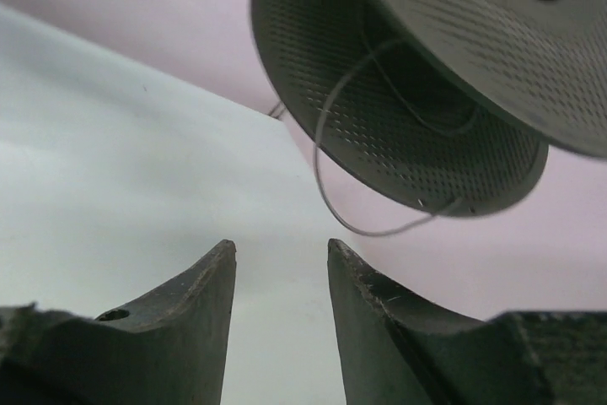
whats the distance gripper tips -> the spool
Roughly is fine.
10 centimetres
